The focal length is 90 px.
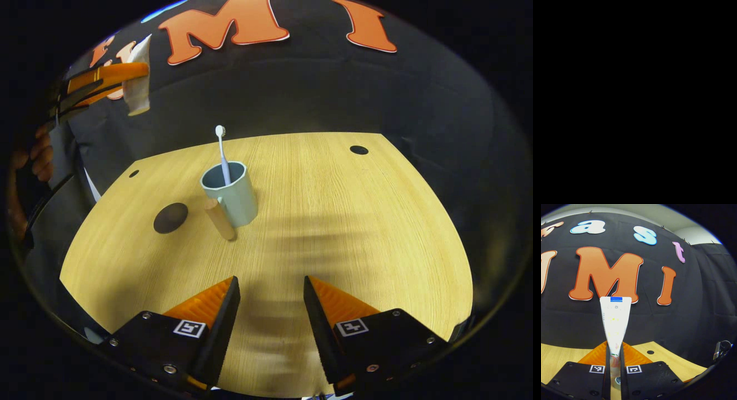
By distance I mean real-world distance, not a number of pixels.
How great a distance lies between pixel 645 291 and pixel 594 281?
327 millimetres

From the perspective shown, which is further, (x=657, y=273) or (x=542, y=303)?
(x=657, y=273)

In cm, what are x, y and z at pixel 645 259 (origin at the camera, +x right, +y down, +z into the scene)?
(6.4, -33.2, 54.0)

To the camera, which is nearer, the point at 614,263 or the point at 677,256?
the point at 614,263

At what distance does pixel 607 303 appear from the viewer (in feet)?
0.470

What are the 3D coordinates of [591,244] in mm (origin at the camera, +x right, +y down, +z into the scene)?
(-235, -388, 341)

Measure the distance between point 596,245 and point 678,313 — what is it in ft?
3.151

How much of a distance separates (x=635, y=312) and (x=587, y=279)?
376mm

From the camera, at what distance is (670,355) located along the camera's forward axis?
536 mm

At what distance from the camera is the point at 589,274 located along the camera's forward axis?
1.225 ft

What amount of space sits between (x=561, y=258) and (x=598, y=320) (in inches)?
18.46

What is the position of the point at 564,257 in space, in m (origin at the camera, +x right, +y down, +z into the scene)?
(-0.372, -0.286, 0.275)

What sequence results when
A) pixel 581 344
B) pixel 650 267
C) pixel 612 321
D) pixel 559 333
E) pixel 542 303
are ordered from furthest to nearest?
pixel 650 267 > pixel 581 344 > pixel 559 333 > pixel 542 303 > pixel 612 321

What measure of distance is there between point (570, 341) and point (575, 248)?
2.154 feet

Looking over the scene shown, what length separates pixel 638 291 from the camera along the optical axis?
0.550m

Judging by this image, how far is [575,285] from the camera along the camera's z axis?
0.346m

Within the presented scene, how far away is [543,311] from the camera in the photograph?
0.253 meters

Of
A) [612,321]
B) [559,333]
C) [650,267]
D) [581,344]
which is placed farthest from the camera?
[650,267]

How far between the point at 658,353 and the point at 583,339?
1.843 feet

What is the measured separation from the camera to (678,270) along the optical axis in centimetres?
76.6

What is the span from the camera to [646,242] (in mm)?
514

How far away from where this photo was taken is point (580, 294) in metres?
0.369

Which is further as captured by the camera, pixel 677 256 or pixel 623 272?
pixel 677 256
